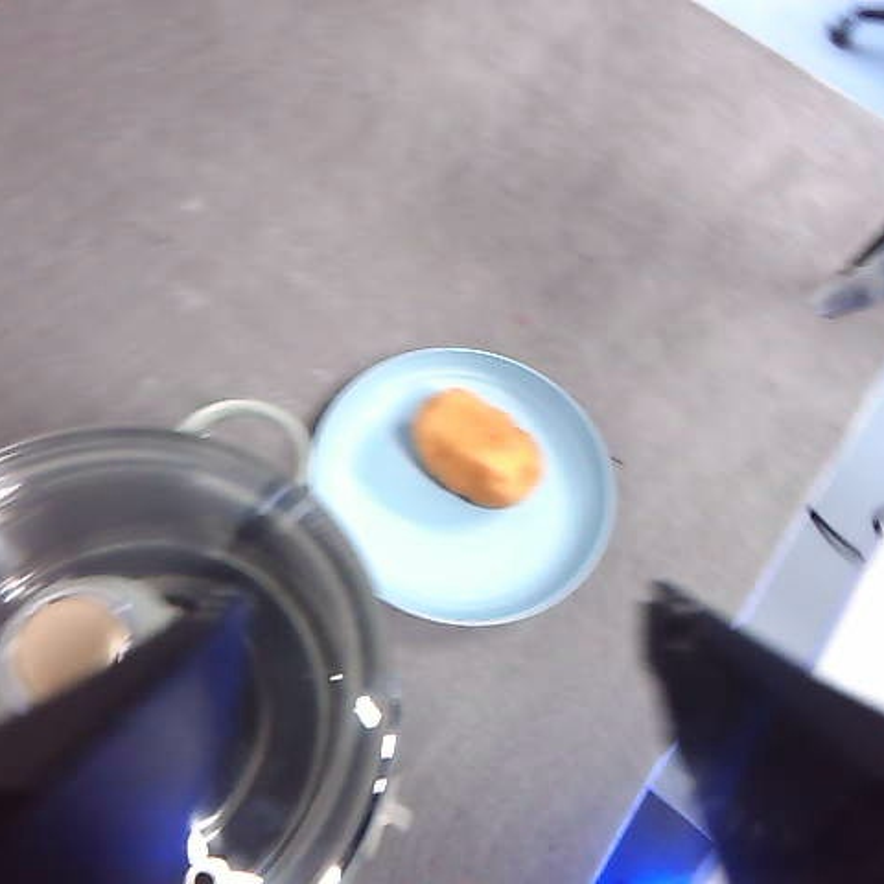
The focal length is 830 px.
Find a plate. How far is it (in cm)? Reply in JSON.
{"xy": [450, 560], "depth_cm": 54.6}
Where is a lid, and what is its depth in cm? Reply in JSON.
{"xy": [56, 551], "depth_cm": 40.9}
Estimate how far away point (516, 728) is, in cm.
50.9
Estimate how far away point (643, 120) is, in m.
0.779
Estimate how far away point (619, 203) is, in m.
0.724
